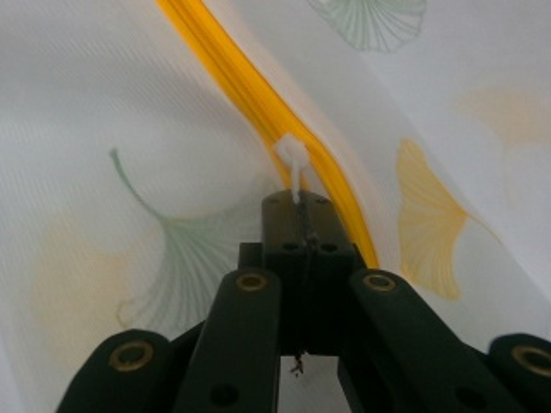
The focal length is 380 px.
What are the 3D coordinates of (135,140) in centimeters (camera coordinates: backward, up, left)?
(-12.5, 2.3, 4.8)

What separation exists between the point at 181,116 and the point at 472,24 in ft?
0.44

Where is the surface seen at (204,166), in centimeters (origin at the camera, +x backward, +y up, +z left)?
(-11.7, 1.3, 2.3)

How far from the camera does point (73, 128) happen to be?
132 mm

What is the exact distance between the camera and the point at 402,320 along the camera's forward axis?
0.206ft

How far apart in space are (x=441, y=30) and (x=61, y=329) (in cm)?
18.5

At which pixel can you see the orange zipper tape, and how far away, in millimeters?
[236,71], 129 millimeters

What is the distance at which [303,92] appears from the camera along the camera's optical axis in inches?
5.98

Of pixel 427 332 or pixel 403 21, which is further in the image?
pixel 403 21

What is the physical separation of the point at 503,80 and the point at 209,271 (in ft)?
0.48

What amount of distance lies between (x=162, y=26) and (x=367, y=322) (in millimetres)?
124

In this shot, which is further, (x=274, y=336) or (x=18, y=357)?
(x=18, y=357)

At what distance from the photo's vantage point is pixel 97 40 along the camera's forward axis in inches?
5.35

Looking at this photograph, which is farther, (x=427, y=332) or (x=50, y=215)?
(x=50, y=215)

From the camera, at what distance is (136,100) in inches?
4.86

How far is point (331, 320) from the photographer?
8.0cm

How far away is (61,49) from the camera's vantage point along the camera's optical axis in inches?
5.38

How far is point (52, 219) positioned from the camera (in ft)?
0.39
